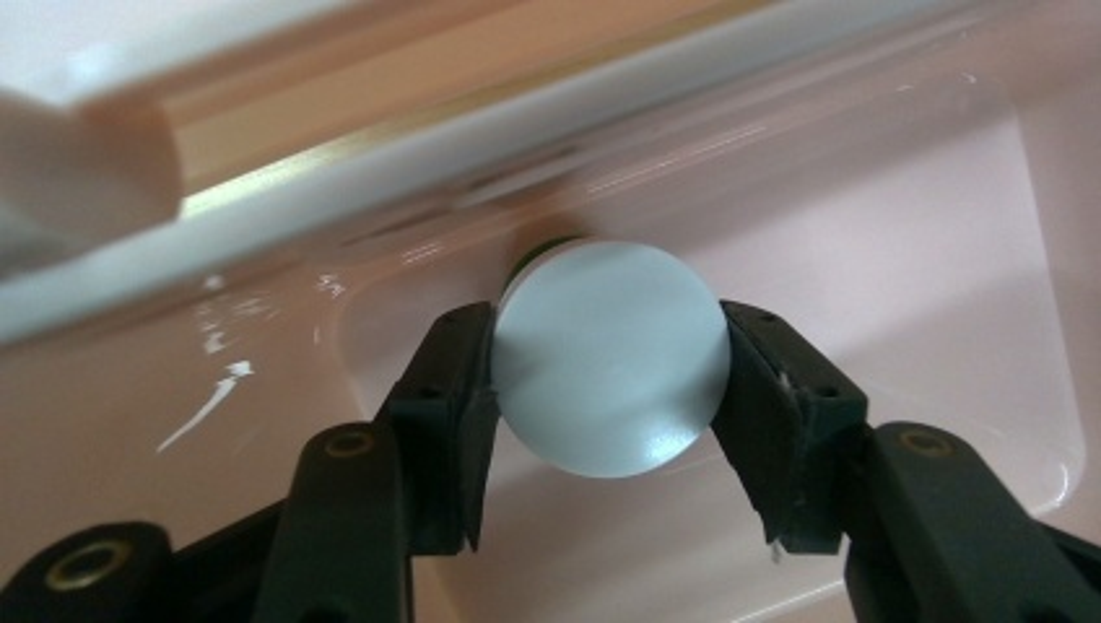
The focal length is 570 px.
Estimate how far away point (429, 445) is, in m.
0.074
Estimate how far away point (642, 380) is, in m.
0.093
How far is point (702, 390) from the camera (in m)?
0.094
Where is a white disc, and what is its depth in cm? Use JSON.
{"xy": [608, 338], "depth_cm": 9.2}
